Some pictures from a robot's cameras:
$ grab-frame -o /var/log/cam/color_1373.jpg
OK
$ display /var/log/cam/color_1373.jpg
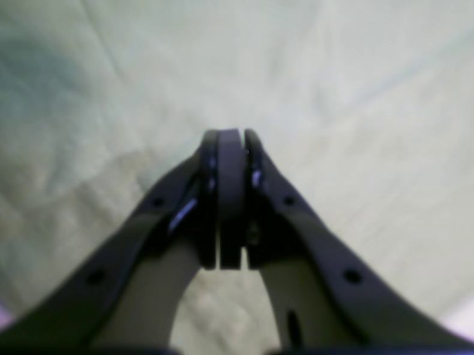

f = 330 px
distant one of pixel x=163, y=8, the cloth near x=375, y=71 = the cloth near x=375, y=71
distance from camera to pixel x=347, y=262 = 0.07 metres
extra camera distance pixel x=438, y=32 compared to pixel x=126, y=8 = 0.05 metres
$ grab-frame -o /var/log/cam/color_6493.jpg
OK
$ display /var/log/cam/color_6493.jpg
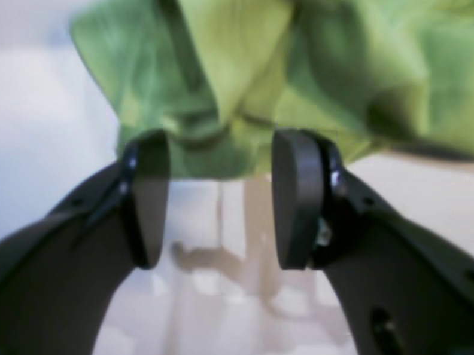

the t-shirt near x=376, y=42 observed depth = 0.10 metres
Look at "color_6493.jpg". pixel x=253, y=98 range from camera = 0.12 metres
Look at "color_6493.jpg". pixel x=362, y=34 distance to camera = 0.10 metres
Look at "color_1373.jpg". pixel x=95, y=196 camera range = 0.17 metres
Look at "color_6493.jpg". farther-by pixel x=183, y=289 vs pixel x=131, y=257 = 0.07 metres
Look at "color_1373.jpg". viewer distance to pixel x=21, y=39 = 0.15 metres
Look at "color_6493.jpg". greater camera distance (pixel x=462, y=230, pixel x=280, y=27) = pixel x=462, y=230
